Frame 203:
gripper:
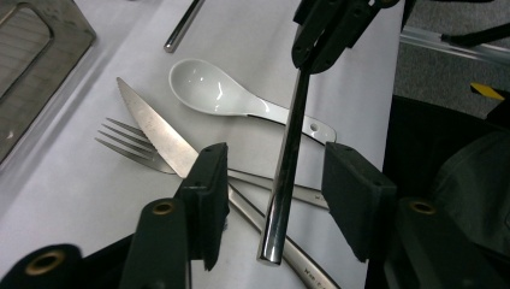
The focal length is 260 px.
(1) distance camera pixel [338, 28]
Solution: 115mm
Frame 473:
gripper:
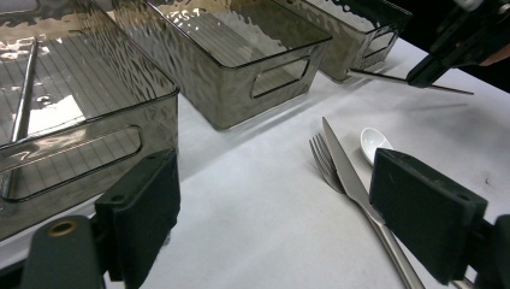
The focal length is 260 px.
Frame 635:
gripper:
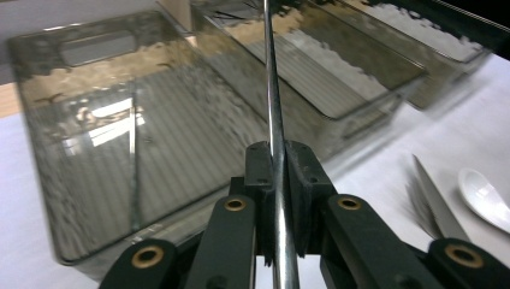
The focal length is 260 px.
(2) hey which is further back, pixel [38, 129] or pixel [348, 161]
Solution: Pixel [348, 161]
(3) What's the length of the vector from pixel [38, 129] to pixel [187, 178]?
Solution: 126mm
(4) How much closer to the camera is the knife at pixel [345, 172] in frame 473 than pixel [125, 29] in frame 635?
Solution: 59mm
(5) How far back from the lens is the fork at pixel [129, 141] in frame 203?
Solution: 200mm
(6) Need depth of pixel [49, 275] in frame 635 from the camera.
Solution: 191mm
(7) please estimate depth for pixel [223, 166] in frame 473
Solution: 243mm
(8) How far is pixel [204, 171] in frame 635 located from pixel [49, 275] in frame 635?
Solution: 142mm
